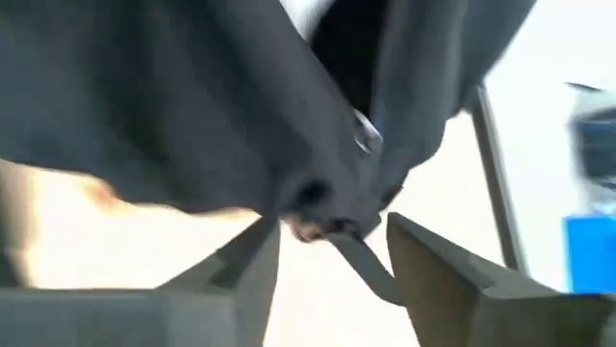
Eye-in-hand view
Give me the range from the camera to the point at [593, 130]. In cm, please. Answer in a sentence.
The distance between the lens and the point at [593, 130] is 225.7 cm.

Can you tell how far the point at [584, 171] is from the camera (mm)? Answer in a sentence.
Looking through the camera, the point at [584, 171] is about 2262 mm away.

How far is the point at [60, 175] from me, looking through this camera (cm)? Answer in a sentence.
The z-distance from the camera to the point at [60, 175] is 18.4 cm.

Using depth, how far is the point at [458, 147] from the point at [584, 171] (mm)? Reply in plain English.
Straight-line distance, the point at [458, 147] to the point at [584, 171]: 2657 mm.

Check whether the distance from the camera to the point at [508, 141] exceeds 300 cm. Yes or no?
no

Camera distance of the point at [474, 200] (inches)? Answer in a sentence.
In this image, the depth of the point at [474, 200] is roughly 14.2 in.

